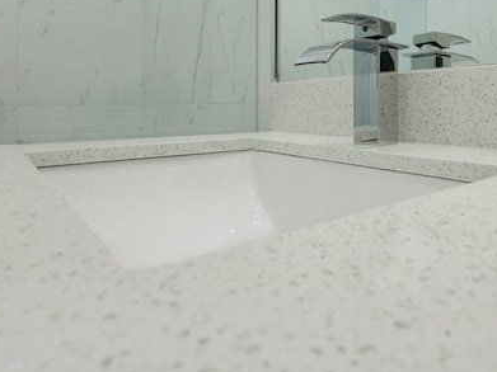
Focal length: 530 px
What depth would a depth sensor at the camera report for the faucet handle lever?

63.2 centimeters

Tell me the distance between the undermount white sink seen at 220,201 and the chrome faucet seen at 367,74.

23.9 centimeters

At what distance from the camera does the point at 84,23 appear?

78.8 centimeters

